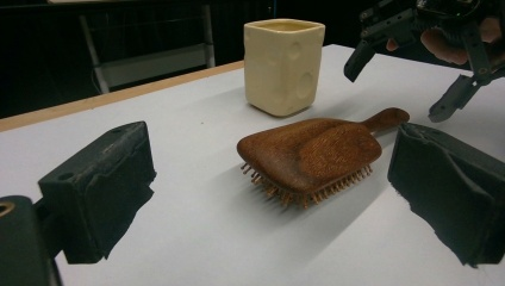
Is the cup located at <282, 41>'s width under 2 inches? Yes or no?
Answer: no
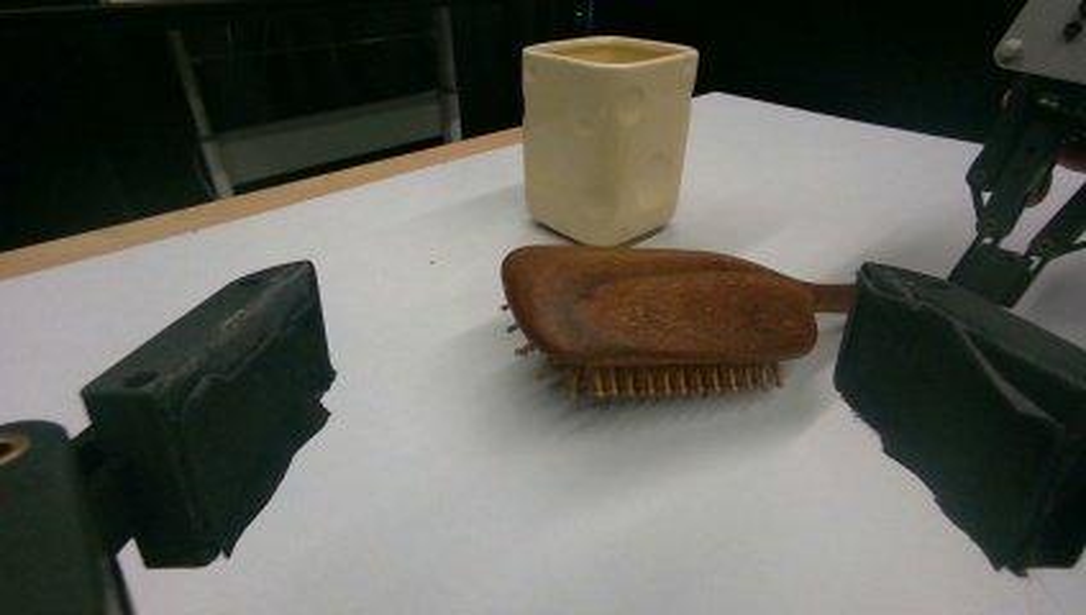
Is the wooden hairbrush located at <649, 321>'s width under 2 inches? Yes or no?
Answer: no
